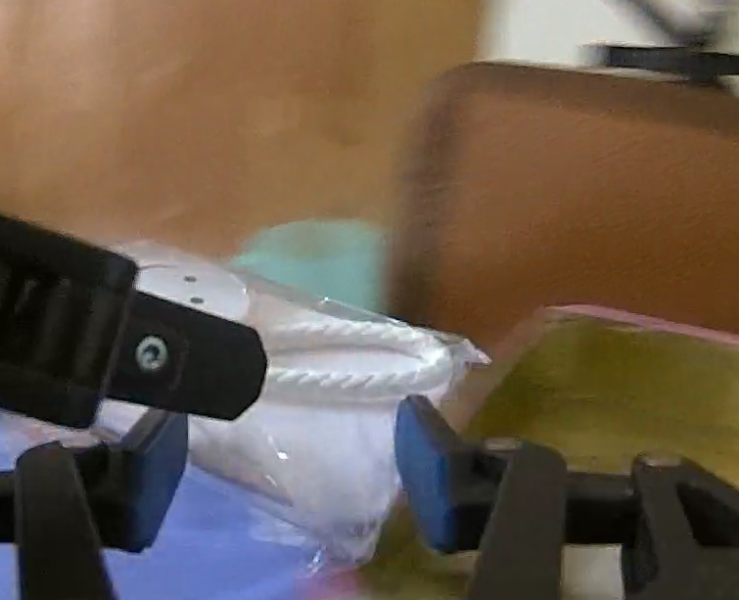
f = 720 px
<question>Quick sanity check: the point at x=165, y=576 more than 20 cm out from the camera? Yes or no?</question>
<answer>Yes</answer>
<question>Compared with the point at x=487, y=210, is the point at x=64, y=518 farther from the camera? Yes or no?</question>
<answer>No</answer>
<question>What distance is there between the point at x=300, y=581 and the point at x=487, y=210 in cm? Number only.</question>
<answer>30.4</answer>
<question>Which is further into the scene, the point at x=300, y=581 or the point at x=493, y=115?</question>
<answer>point at x=493, y=115</answer>
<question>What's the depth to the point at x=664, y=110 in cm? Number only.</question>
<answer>46.7</answer>
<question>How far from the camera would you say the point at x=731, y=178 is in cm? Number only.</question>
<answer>46.3</answer>
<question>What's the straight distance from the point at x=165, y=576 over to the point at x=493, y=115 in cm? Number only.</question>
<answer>36.1</answer>
